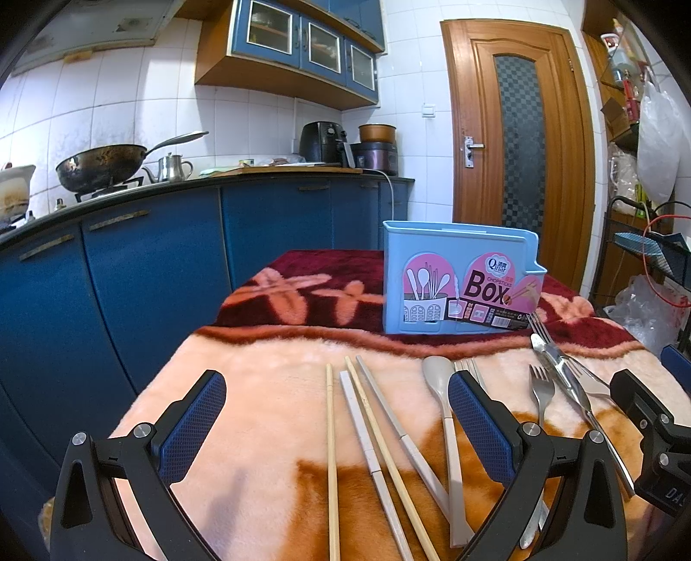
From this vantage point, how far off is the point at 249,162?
109.6 centimetres

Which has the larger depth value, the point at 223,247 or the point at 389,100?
the point at 389,100

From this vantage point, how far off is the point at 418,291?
24.7 centimetres

